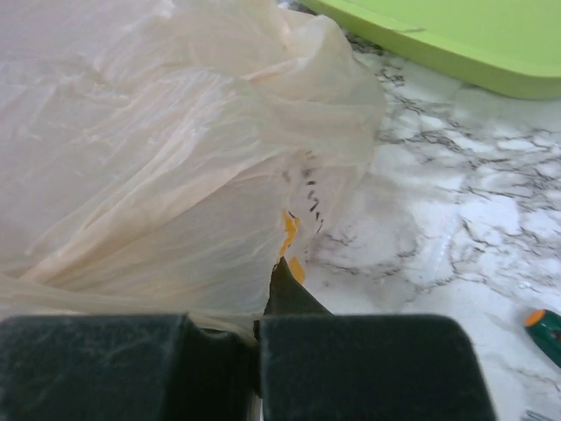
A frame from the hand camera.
Question: Determine whether the surface at x=451, y=243 is positioned at a distance of less than 10 cm from the camera. Yes or no?
Answer: No

Question: What's the camera's distance to the surface at x=483, y=52 (centimetres)? Reply in plain English.
Answer: That's 22.0 cm.

Question: Tell me how far into the scene the surface at x=435, y=170 sits, measured from the camera. Measure in centimetres. Reply in plain English.
Answer: The camera is 29.5 cm from the surface at x=435, y=170.

Question: How much extra depth does the surface at x=433, y=106 have over the surface at x=500, y=241 (centimetres)? Reply in plain English.
Answer: 4.3 cm more distance.

Question: The surface at x=452, y=190: less than 10 cm from camera? Yes or no?
Answer: No

Question: distance camera the surface at x=450, y=224
Measure in centimetres. Reply in plain English.
Answer: Depth: 28.1 cm.

Question: How far are the surface at x=450, y=224 and the surface at x=452, y=190 from each other (centimetres)? Reply in plain English.
Answer: About 2.8 cm.

